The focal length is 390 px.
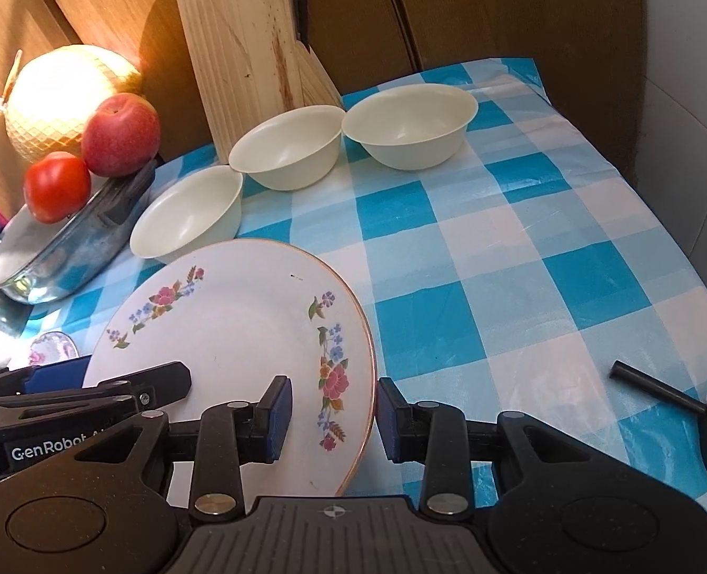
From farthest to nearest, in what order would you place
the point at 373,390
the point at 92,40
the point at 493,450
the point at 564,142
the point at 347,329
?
the point at 92,40, the point at 564,142, the point at 347,329, the point at 373,390, the point at 493,450

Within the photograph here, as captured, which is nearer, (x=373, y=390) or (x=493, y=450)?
(x=493, y=450)

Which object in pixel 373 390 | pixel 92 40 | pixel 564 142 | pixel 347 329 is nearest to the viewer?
pixel 373 390

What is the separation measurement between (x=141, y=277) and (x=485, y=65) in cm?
46.4

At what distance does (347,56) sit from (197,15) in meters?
0.191

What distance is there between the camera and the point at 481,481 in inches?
5.65

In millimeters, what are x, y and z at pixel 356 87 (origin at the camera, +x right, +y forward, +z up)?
(6, 453, 253)

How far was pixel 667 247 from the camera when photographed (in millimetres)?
203

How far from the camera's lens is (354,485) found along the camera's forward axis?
0.175 metres

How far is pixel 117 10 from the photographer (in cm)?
31.6

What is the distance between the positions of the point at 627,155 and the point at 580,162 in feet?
1.381

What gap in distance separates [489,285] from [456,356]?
0.052 meters

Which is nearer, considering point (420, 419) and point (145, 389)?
point (420, 419)

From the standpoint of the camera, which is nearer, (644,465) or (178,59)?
(644,465)

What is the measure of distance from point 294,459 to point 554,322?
0.157 meters

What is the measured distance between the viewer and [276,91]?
372mm

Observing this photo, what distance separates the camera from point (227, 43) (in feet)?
1.066

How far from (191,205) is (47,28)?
360 mm

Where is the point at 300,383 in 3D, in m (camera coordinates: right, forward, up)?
(-0.021, 0.155, -0.039)

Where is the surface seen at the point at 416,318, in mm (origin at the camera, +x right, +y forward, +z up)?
(37, 230, -18)

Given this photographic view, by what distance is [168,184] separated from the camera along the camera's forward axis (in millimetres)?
459

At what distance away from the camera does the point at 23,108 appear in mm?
259

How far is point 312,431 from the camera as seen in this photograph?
0.458 ft
